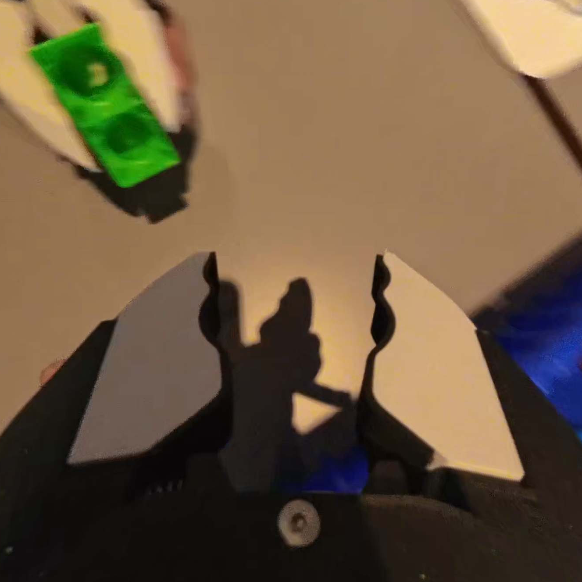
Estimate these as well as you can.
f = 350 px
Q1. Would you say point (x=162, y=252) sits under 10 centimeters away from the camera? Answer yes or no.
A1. No.

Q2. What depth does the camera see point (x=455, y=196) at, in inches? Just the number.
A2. 12.0

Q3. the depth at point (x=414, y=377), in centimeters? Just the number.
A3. 7.8

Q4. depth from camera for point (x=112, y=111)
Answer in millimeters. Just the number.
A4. 165

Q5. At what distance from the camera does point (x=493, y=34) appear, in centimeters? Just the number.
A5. 32.7

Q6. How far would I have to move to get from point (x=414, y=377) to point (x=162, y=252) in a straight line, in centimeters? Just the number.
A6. 24.2

